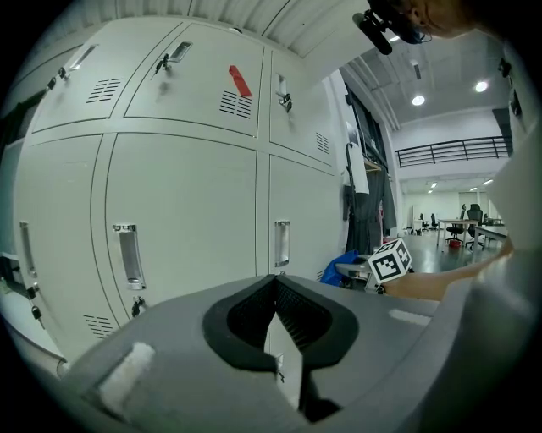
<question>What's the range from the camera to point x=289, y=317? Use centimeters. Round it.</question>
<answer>~8cm</answer>
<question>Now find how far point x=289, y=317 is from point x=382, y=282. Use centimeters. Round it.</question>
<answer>~28cm</answer>
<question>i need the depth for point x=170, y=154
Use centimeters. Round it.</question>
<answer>~16cm</answer>
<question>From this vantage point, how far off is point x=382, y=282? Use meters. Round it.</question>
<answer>~0.22m</answer>
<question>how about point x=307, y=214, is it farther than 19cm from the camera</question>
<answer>yes</answer>
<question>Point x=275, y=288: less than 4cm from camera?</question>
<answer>no</answer>
